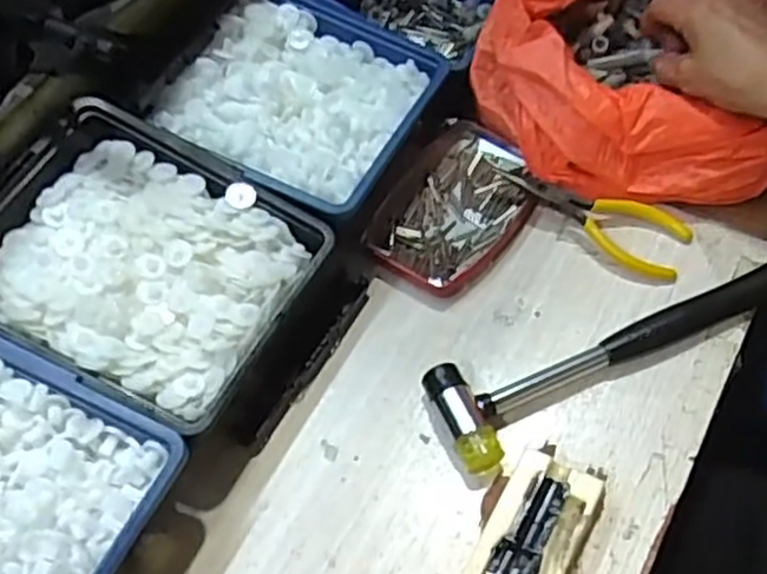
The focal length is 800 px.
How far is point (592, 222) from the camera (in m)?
0.491
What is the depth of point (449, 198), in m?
0.505
